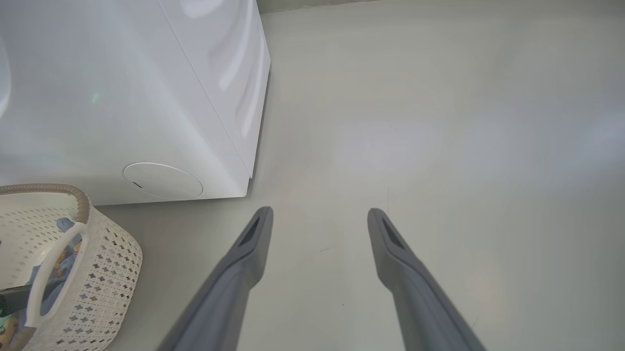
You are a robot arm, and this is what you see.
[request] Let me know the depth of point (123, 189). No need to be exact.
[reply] About 15 in.
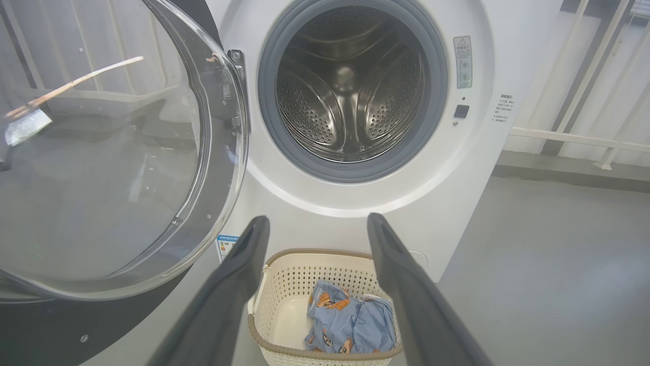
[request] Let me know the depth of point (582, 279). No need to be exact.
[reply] About 28 in.
